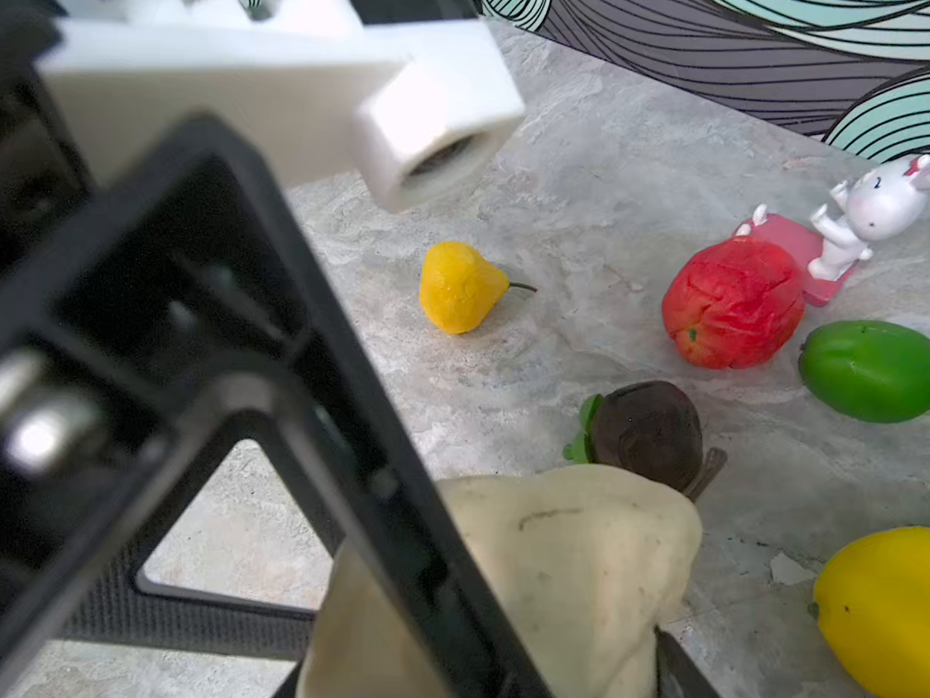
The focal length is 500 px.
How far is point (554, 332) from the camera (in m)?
0.35
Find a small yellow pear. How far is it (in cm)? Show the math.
Pixel: (463, 285)
Opposite edges: (430, 319), (480, 254)
Apparent span = √((480 − 430)² + (319 − 254)²) = 82 px
True span ≈ 5.2 cm
Distance from the camera = focal length × true span ÷ apparent span = 500 × 5.2 ÷ 82 = 31.7 cm
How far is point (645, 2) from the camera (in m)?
0.48
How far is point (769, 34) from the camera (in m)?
0.42
